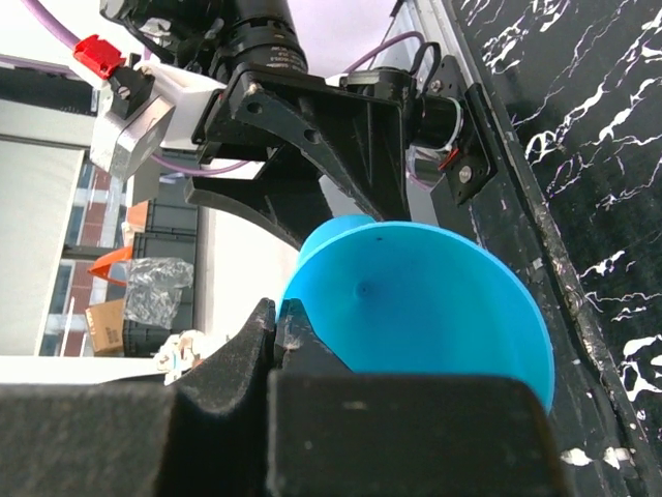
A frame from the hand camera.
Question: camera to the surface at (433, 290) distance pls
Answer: 17.3 cm

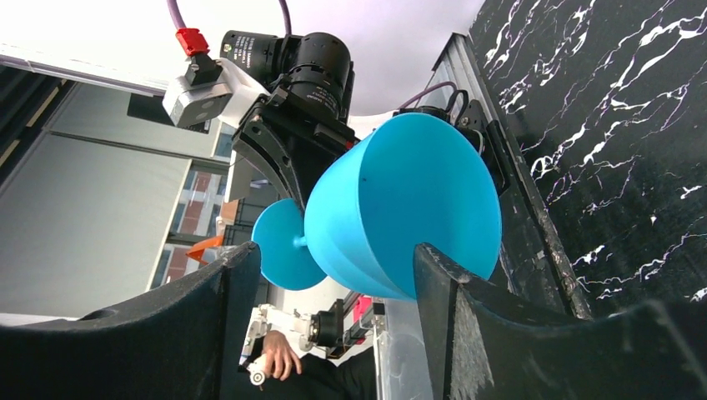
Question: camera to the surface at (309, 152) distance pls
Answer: 30.2 cm

